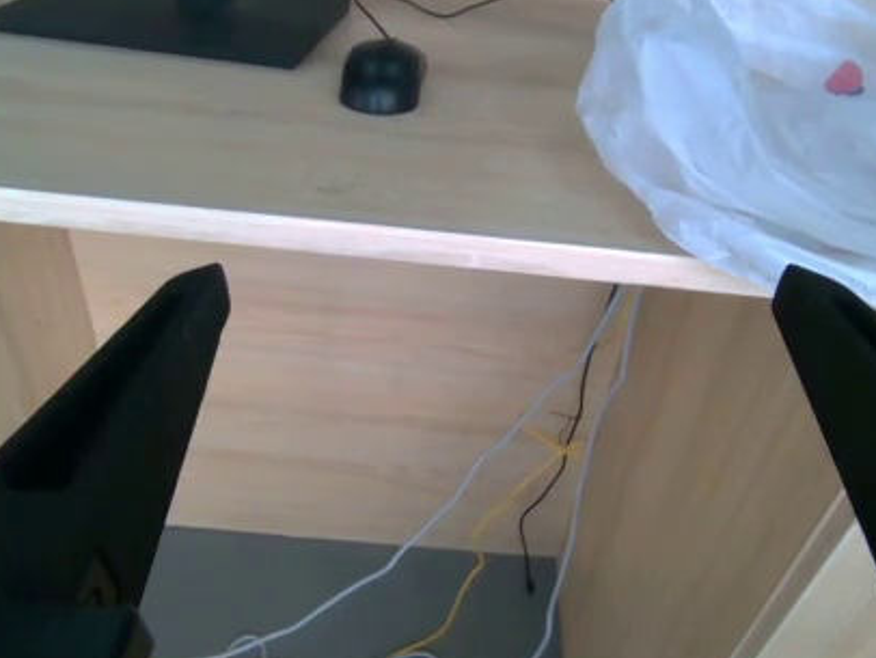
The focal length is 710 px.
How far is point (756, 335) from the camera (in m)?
0.55
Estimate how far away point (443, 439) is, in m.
1.04
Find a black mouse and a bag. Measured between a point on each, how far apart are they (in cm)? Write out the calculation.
Black mouse: at (385, 63), depth ≈ 41.3 cm
Bag: at (836, 132), depth ≈ 24.6 cm
Gap across the image ≈ 19.4 cm
Depth gap = 41.3 − 24.6 = 16.7 cm
Straight-line distance = √(gap across the image² + depth gap²) = √(19.4² + 16.7²) = 25.6 cm
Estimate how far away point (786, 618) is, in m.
0.49
